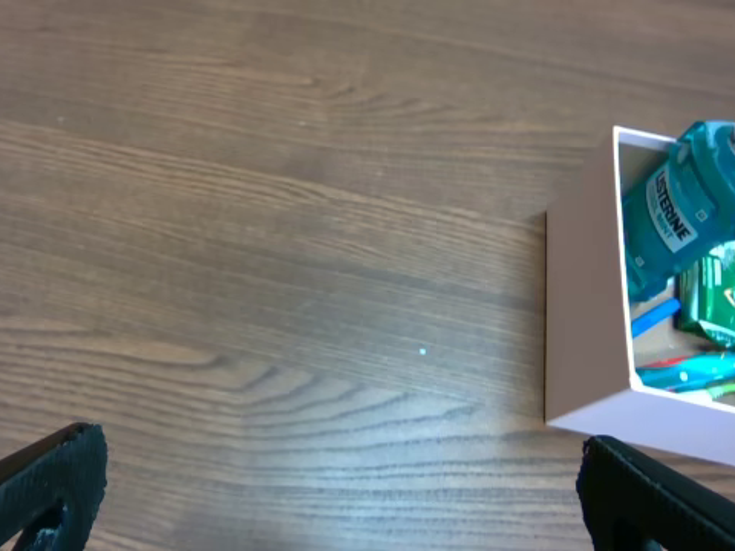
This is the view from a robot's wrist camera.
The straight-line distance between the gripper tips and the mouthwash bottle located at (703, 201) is 29 cm.
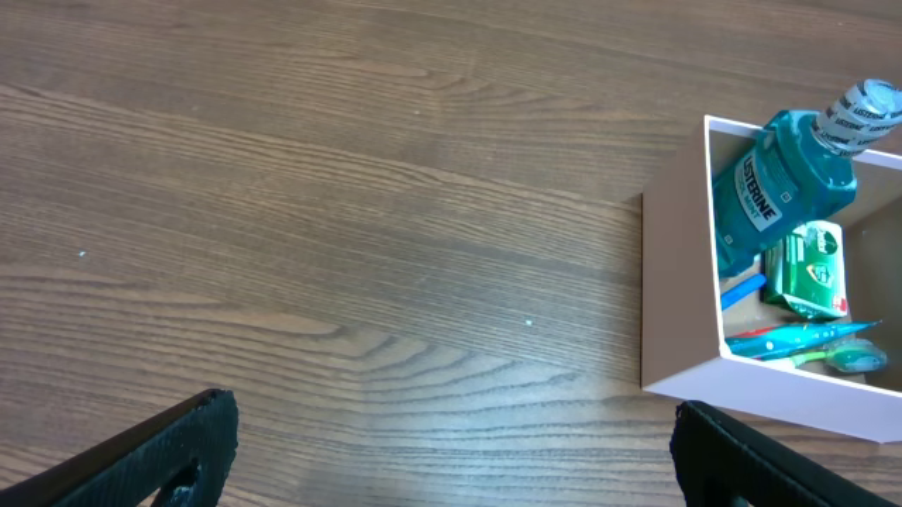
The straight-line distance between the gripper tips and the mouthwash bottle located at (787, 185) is 29 cm.
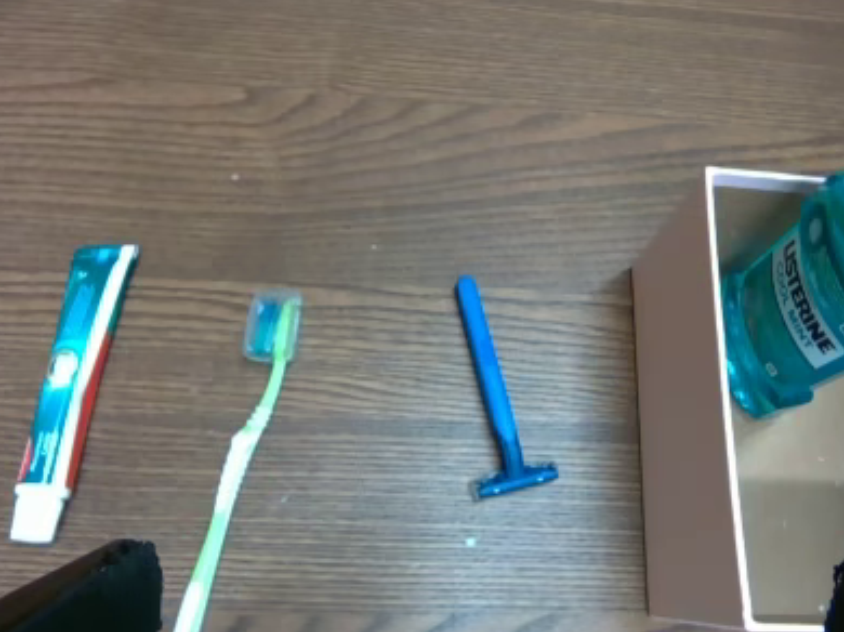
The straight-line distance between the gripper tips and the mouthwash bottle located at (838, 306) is 22 cm.
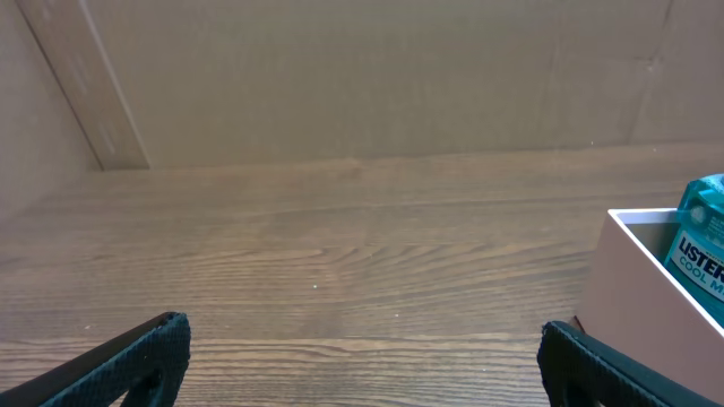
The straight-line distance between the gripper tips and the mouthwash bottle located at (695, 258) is 24 cm.
